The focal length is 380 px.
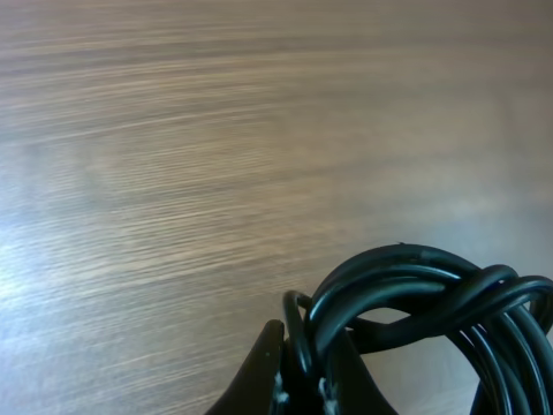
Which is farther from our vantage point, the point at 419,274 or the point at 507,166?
the point at 507,166

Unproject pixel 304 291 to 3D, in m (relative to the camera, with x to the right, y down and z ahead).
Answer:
(0.021, 0.059, 0.265)

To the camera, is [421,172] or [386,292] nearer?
[386,292]

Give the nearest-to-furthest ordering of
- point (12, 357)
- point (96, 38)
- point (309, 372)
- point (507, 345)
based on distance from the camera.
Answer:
point (309, 372) < point (507, 345) < point (12, 357) < point (96, 38)

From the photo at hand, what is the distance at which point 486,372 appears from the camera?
105 millimetres

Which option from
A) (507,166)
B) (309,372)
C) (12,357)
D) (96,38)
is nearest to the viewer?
(309,372)

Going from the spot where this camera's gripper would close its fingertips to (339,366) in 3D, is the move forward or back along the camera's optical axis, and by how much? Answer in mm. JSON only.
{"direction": "back", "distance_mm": 27}

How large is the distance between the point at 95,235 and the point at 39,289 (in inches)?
1.76

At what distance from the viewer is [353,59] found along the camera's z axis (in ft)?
0.989

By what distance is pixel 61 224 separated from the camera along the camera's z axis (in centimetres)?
24.9

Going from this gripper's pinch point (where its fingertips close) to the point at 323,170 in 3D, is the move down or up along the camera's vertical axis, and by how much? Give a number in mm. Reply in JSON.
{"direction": "up", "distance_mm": 62}

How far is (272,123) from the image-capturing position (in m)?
0.282

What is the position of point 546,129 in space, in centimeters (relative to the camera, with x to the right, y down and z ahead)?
(24.9, -7.2, 32.2)

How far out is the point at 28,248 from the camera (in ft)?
0.801

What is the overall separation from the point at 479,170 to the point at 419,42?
0.402 ft

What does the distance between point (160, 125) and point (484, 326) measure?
23.6 centimetres

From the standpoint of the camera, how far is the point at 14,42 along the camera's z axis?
26.3cm

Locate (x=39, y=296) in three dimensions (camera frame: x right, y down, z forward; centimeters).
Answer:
(-14.5, 5.5, 24.1)

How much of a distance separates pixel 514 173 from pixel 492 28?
0.456 ft

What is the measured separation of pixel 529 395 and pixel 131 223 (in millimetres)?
233

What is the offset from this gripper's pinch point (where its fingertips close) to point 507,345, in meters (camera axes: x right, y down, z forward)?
(0.060, 0.006, 0.007)

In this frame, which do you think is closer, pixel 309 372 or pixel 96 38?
pixel 309 372

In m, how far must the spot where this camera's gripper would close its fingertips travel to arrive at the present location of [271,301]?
0.170

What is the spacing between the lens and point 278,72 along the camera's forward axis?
0.289 m

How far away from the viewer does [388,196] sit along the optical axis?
11.31 inches

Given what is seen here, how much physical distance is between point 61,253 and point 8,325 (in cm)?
5.0

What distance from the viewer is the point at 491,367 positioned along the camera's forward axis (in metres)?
0.103
